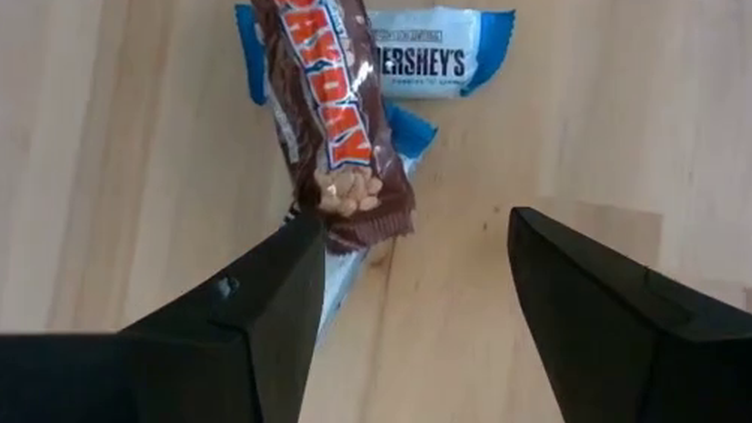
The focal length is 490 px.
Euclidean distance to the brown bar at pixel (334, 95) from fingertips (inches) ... 1.9
